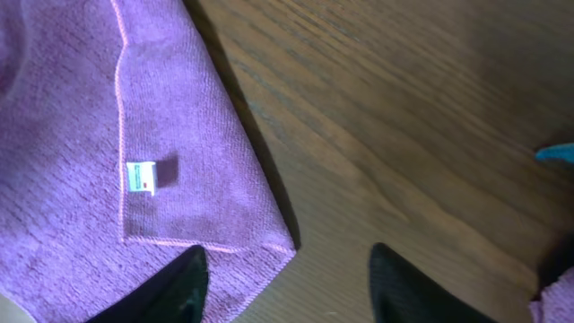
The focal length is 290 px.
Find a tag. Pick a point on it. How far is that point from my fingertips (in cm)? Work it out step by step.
Where the fingertips would meet: pixel (283, 267), depth ≈ 9.5 cm
Tag: pixel (142, 175), depth ≈ 21.3 cm
Ahead = object depth - fingertip depth = 21.3 - 9.5 = 11.8 cm
Right of the fingertips ≈ -10.4 cm
Down from the fingertips ≈ -2.4 cm
Straight-line distance = √(ahead² + right² + down²) = √(11.8² + (-10.4)² + (-2.4)²) = 15.9 cm
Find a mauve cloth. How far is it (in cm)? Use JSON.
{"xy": [114, 99], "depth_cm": 21.4}
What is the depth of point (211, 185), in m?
0.21
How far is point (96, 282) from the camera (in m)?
0.22
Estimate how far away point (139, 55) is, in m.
0.21
